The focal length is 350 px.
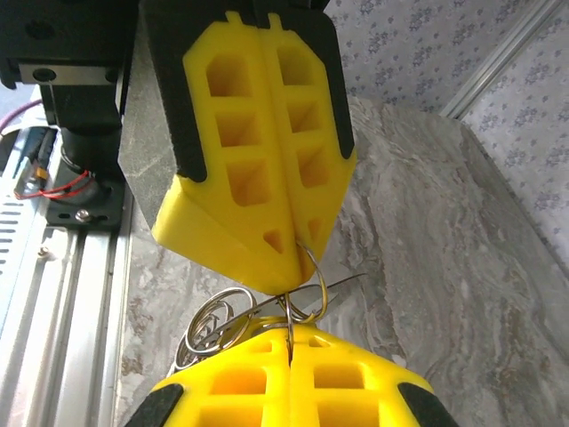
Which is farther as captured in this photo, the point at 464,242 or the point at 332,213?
the point at 464,242

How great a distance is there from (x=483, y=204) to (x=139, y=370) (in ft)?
2.07

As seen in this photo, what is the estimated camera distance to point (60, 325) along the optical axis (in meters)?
0.30

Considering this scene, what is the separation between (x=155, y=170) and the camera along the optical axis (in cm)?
7.9

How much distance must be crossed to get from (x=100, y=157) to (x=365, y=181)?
385mm

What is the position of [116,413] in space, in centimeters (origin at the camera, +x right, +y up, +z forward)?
(-13.8, -16.2, 27.9)

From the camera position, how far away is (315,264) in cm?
8.6

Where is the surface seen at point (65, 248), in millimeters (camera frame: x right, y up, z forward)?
(-219, -34, 343)

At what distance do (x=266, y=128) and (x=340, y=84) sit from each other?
2.8 centimetres

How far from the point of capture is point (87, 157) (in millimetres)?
368

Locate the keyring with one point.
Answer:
(313, 283)

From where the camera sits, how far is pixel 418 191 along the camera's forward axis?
0.60 metres

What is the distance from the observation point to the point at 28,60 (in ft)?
0.30

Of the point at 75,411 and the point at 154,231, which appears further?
the point at 75,411

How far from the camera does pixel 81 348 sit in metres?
0.30

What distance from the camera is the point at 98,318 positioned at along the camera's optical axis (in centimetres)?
31.7

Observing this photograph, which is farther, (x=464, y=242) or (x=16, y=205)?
(x=464, y=242)

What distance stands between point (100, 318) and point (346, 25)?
637 millimetres
